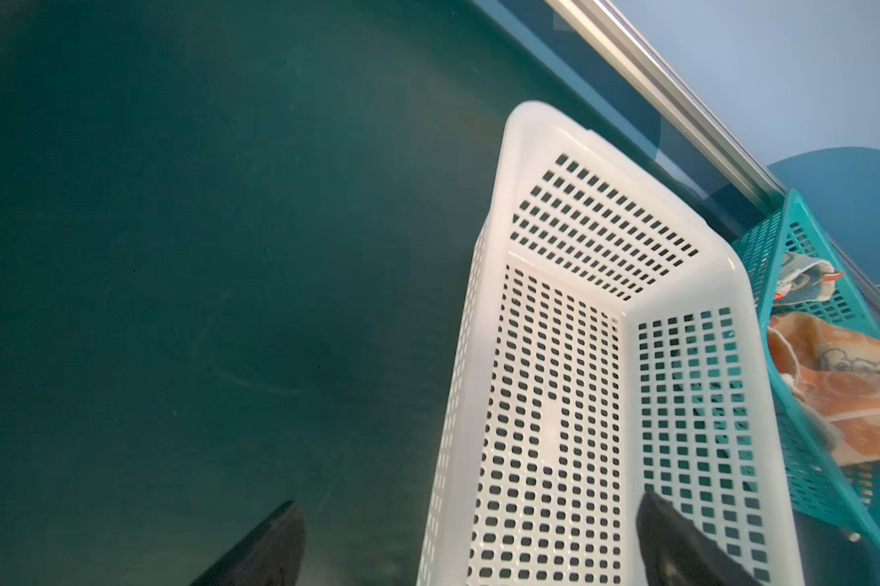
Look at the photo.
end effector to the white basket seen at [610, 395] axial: 17.6 centimeters
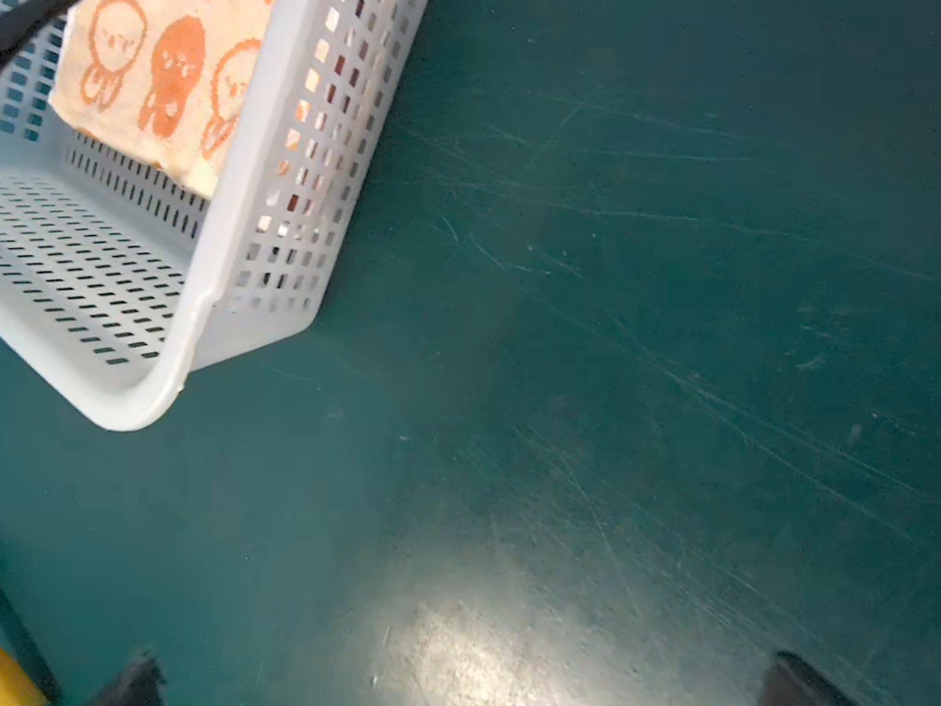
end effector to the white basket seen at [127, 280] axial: 23.3 centimeters
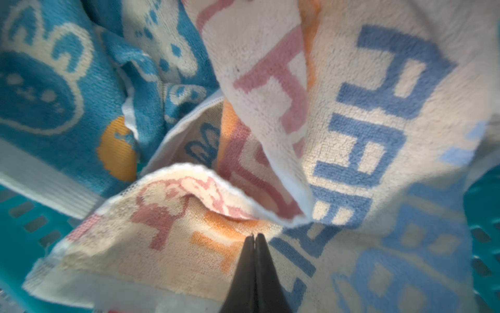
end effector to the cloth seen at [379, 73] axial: 2.3 centimeters
